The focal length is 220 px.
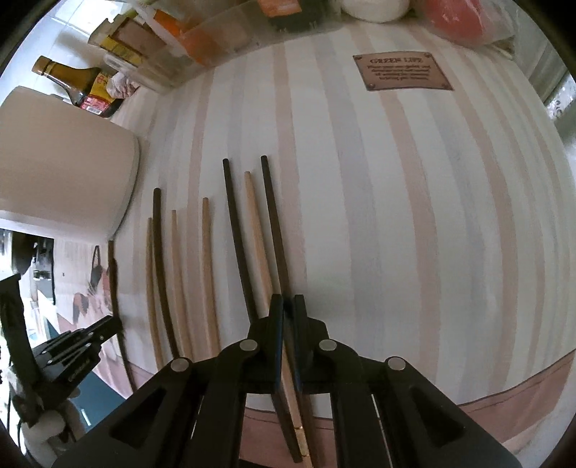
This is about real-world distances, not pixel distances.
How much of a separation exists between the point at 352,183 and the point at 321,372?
104 millimetres

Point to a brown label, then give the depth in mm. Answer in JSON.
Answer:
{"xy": [401, 72], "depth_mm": 116}

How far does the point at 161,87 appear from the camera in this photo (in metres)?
0.19

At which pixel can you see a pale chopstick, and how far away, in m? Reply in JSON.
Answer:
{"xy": [257, 230], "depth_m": 0.141}

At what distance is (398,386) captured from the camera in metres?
0.05

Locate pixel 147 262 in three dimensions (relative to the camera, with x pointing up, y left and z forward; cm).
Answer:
(-1.6, 13.0, 17.8)

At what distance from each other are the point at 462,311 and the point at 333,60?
208 mm

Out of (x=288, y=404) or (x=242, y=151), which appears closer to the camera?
(x=288, y=404)

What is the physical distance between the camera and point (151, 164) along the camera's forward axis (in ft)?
0.63

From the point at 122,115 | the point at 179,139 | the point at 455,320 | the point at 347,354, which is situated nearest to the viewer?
the point at 347,354

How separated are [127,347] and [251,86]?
1.002 feet

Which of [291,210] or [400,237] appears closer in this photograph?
[400,237]

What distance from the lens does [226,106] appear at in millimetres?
164

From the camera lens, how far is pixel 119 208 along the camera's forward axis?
0.615ft

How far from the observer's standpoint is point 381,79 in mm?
122

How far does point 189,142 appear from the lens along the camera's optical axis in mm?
174

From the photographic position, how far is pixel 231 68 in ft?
0.55

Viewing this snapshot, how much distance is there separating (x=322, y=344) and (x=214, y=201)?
12.6 cm

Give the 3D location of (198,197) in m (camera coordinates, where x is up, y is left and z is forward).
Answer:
(0.038, 0.069, 0.163)
